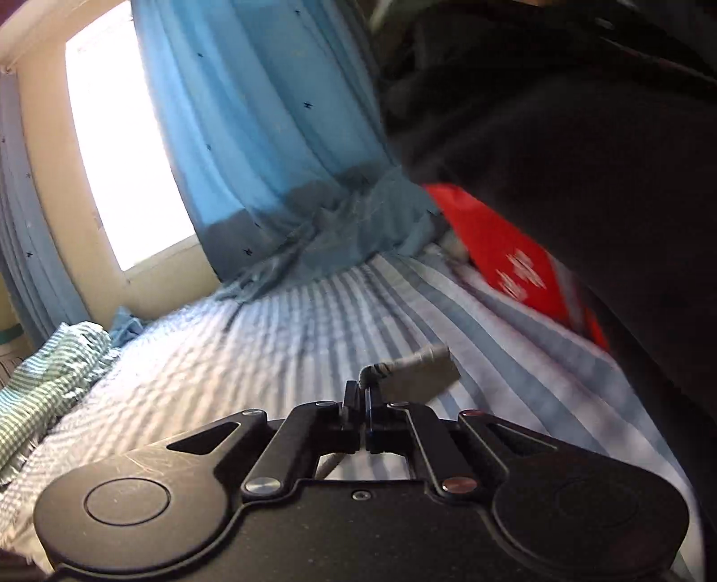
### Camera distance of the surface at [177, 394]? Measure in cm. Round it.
approx. 60 centimetres

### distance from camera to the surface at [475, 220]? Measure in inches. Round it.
approx. 15 inches

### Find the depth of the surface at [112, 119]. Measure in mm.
approx. 1070 millimetres

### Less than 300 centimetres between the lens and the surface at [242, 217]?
yes

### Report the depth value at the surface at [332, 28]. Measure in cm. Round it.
approx. 99 centimetres

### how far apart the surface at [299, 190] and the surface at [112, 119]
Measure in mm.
approx. 1058 millimetres

